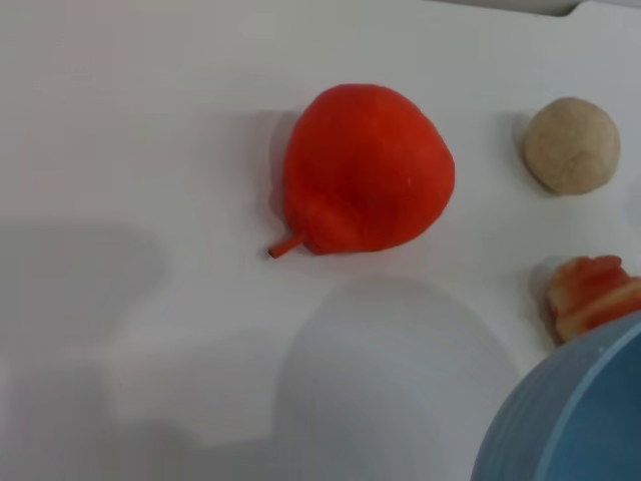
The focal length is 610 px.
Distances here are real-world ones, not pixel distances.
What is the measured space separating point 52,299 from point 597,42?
18.43 inches

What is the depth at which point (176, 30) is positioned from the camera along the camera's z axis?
322mm

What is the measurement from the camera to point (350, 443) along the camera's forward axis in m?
0.268

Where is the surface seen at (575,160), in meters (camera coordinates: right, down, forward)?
(0.158, -0.050, 0.372)

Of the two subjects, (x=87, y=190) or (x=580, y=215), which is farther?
(x=580, y=215)

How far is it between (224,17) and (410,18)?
0.137m

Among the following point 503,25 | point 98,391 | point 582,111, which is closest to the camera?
point 98,391

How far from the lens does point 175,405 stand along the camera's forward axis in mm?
243

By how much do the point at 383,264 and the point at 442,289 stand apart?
0.037 meters

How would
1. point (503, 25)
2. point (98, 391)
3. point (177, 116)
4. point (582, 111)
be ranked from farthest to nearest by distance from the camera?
1. point (503, 25)
2. point (582, 111)
3. point (177, 116)
4. point (98, 391)

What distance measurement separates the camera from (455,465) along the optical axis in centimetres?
28.6

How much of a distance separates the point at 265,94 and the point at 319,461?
18.9 centimetres

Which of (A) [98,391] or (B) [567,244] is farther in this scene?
(B) [567,244]

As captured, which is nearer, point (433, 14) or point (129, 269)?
point (129, 269)

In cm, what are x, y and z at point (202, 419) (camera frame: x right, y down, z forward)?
(-4.4, 7.0, 24.5)

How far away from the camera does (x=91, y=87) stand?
286mm

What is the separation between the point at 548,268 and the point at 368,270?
0.128m

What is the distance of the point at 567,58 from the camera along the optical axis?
477 mm

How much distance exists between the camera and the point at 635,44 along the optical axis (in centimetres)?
53.4

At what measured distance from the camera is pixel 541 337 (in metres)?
0.344

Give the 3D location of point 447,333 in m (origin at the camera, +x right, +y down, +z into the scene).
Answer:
(0.069, 0.047, 0.316)

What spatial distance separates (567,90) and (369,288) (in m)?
0.260

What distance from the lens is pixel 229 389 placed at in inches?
10.03
